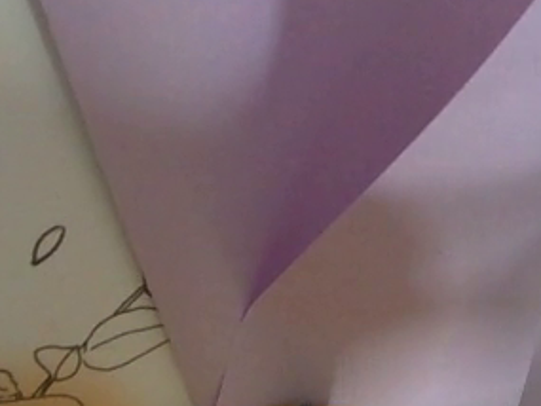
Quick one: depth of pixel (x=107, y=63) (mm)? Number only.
70
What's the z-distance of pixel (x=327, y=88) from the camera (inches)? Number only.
3.2
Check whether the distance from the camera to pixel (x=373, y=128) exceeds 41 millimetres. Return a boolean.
true
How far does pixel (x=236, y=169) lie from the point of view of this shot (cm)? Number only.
8.0
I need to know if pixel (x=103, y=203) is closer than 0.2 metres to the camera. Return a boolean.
true
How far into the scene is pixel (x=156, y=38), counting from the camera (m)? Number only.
0.071
